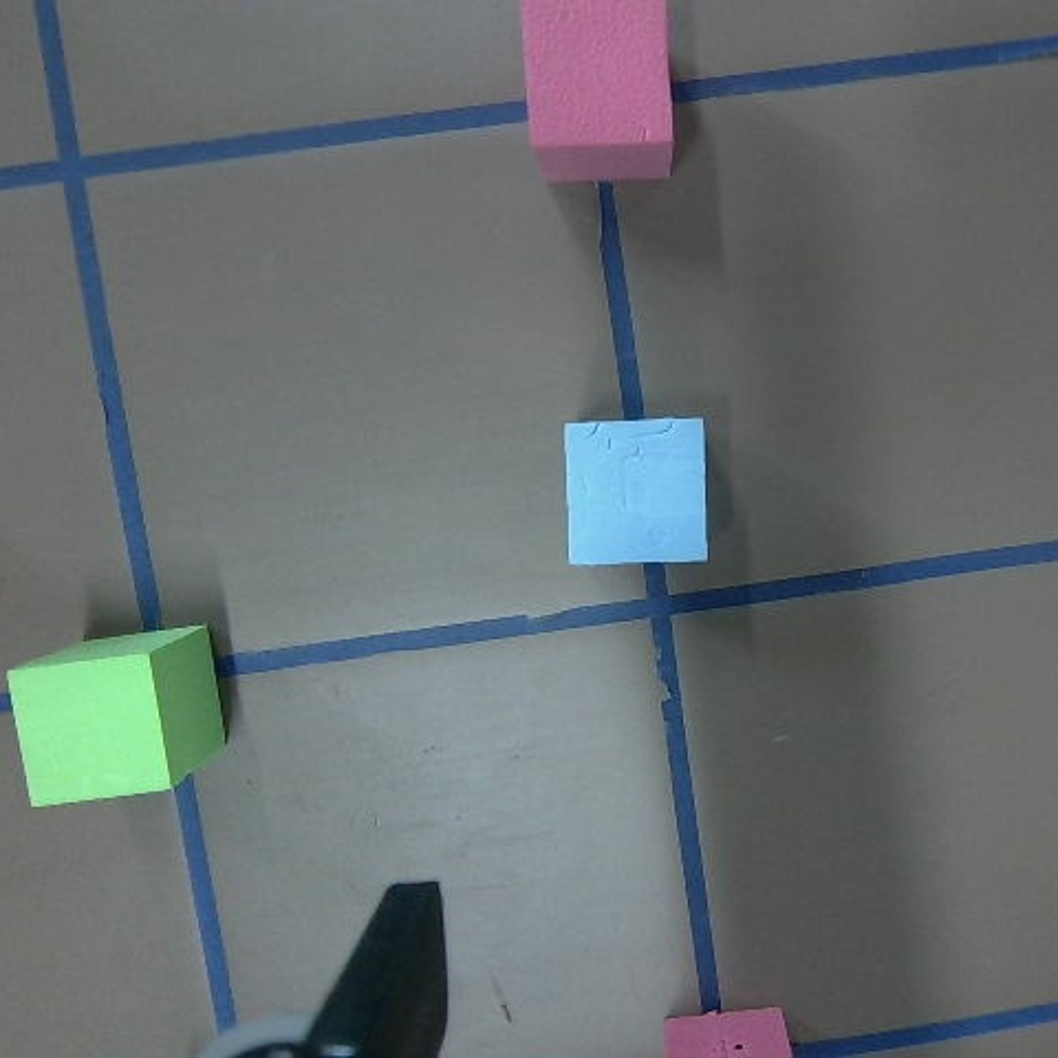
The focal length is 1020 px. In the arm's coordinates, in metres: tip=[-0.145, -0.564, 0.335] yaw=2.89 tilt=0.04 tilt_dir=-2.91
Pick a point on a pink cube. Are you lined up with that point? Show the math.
Pink cube: at (598, 54)
Spot straight below the gripper: (671, 590)
Error right in the picture ≈ -0.029 m
Error up in the picture ≈ 0.230 m
Picture right, in the arm's axes = (cos(yaw), sin(yaw)) = (cos(2.89), sin(2.89)) = (-0.969, 0.249)
Picture up, in the arm's axes = (-sin(yaw), cos(yaw)) = (-0.249, -0.969)
Move = error right × picture right + error up × picture up = -0.029 × (-0.969, 0.249) + 0.230 × (-0.249, -0.969) = (-0.029, -0.230) m
Target = tip + move = (-0.145, -0.564) + (-0.029, -0.230) = (-0.174, -0.794) m
Length of the move = √((-0.029)² + (-0.230)²) = 0.232 m
Lined up (within 0.02 m)? 0.232 ≥ 0.02, so no
